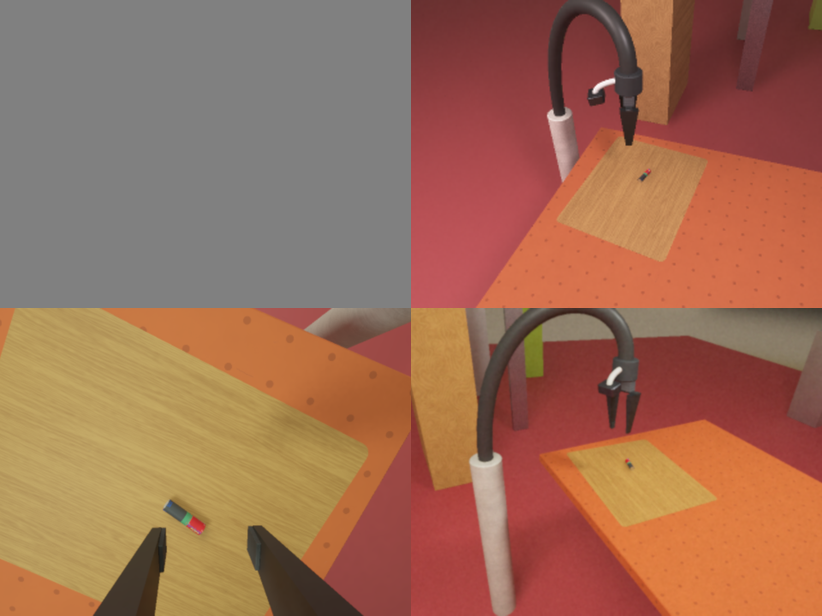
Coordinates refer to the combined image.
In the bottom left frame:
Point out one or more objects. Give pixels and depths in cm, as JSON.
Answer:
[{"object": "battery", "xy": [184, 517], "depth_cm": 26.7}]

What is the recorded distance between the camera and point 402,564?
3.451 feet

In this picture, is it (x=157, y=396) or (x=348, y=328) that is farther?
(x=348, y=328)

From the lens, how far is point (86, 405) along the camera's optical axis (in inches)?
9.96

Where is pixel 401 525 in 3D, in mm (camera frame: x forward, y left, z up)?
(1017, -763, -251)

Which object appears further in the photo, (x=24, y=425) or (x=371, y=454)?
(x=371, y=454)

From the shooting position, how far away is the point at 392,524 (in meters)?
1.015

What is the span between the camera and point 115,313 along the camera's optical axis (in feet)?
0.779

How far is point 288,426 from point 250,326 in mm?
107

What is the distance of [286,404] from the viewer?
0.855 ft

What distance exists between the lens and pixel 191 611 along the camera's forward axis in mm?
307

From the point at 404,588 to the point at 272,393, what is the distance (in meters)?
1.259

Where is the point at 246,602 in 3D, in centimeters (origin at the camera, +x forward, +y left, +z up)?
(30.7, -4.9, -17.3)

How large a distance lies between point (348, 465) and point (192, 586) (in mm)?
227

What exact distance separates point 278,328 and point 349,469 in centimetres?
16.5

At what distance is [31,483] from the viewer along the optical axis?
0.267 metres

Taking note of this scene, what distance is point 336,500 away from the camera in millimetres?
284
